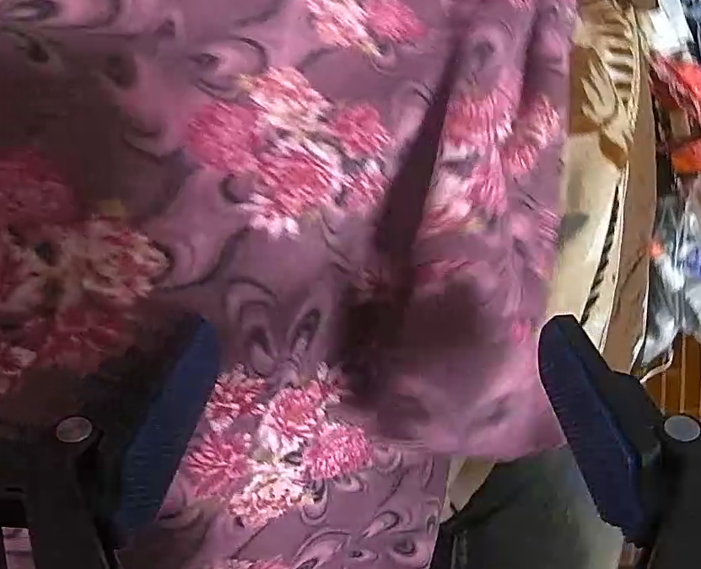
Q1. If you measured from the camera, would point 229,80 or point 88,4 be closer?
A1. Point 88,4.

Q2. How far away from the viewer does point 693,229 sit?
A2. Approx. 0.546m.

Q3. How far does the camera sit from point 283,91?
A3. Approx. 0.133m.

